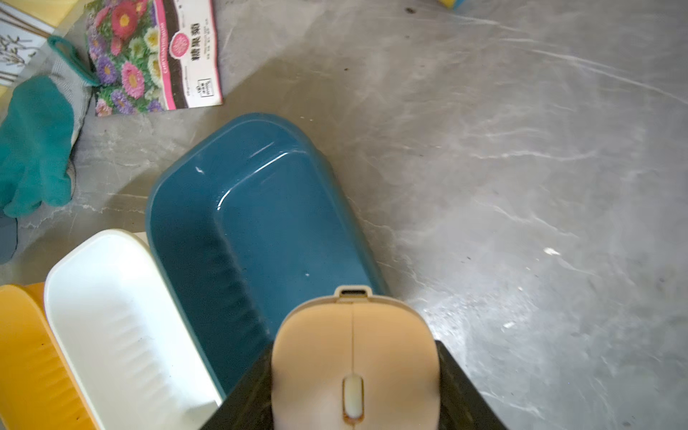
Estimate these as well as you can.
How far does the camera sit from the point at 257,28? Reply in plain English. 0.229 m from the camera.
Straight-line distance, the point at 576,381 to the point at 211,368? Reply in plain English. approx 0.300 m
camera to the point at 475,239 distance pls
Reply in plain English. Roughly 0.206 m.
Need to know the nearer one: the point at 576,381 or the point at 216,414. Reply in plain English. Pretty sure it's the point at 216,414.
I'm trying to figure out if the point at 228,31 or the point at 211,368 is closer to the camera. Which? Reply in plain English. The point at 211,368 is nearer the lens.
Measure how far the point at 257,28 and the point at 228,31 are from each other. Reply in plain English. Best guess: 0.032 m.
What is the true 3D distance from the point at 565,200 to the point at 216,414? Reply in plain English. roughly 0.246 m
